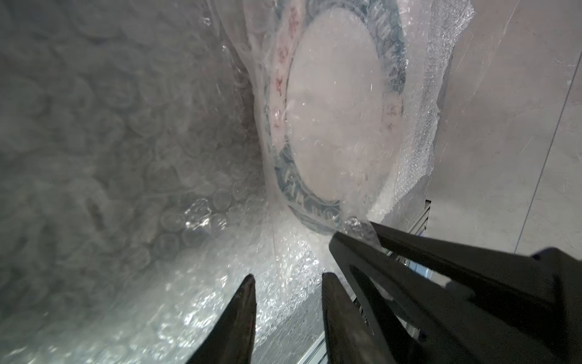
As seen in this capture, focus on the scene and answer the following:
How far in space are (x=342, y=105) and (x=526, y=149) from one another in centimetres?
53.9

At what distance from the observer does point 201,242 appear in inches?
4.19

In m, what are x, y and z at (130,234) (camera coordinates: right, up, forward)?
(-0.066, -0.022, 0.084)

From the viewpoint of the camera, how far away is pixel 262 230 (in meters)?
0.14

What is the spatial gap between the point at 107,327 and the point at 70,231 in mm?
43

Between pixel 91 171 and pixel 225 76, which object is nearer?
pixel 91 171

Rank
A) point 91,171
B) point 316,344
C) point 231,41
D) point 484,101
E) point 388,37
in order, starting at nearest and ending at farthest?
point 91,171, point 231,41, point 388,37, point 316,344, point 484,101

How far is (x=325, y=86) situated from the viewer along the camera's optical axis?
0.447 ft

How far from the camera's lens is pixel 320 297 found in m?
0.21

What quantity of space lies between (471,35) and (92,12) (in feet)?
2.14

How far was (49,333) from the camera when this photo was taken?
7.3cm

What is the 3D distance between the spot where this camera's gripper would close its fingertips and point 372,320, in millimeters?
42

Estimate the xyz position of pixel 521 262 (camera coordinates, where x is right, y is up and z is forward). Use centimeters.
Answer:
(8.6, -3.0, 7.6)

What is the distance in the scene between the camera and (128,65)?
74mm

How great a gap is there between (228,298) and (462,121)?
2.028 ft

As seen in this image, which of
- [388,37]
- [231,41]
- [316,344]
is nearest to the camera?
[231,41]

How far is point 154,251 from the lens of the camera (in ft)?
0.30

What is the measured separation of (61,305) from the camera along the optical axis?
74mm

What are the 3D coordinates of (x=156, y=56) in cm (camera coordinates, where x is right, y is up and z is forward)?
(-5.2, 4.4, 7.9)

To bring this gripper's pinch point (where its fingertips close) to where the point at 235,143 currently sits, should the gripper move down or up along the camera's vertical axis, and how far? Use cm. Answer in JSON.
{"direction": "up", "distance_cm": 6.8}

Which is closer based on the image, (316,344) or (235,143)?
(235,143)

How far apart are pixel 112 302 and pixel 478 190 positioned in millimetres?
683

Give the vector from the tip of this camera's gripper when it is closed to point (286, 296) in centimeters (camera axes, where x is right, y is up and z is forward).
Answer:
(-0.3, -4.2, 7.4)

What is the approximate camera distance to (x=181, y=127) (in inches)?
3.53

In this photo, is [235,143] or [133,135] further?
[235,143]

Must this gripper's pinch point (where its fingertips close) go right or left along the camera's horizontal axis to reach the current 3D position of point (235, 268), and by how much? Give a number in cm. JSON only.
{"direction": "left", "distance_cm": 3.4}

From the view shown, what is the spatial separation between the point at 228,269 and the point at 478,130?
0.62 m
